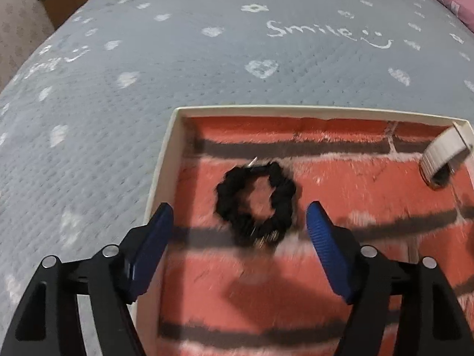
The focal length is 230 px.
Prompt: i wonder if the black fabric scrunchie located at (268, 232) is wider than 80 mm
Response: nope

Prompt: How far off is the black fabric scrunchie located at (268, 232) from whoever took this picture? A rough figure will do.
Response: 15 cm

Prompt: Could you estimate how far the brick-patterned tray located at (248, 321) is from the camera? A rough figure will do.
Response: 13 cm

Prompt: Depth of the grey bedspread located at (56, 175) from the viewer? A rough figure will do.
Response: 20 cm

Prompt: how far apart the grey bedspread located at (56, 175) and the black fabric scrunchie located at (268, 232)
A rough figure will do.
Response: 24 cm

